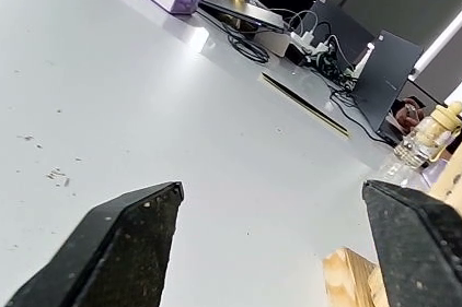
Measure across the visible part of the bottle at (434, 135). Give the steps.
True span ≈ 8.7 cm
Edge pixels: (420, 121), (446, 147)
Span in the image = √((446 − 420)² + (147 − 121)²) = 37 px
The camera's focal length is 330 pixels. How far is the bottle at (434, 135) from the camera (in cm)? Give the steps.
Distance = focal length × true span ÷ span in the image = 330 × 8.7 ÷ 37 = 77.6 cm
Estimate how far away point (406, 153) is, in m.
0.823
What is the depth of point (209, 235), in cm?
21.1
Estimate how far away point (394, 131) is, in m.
1.062
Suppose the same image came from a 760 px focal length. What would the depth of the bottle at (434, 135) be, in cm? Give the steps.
Distance = focal length × true span ÷ span in the image = 760 × 8.7 ÷ 37 = 178.7 cm
